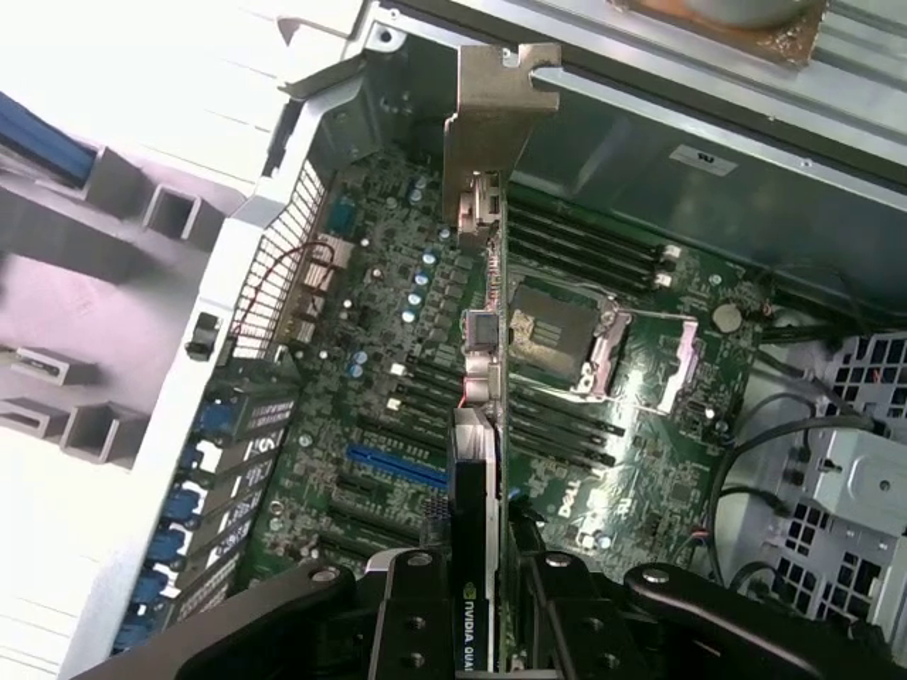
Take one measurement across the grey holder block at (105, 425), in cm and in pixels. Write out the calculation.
Physical size ≈ 4.1 cm
Opposite edges: (94, 461), (113, 403)
Size in pixels = √((113 - 94)² + (461 - 403)²) = 61 px
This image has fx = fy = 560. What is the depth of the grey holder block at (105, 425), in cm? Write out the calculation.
Depth = focal length · physical size / size in pixels = 560 · 4.1 / 61 = 37.6 cm
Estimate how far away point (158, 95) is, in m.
0.40
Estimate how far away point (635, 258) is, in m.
0.38
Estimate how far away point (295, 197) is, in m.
0.29
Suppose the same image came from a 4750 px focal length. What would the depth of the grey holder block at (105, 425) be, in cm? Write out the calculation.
Depth = focal length · physical size / size in pixels = 4750 · 4.1 / 61 = 319.3 cm
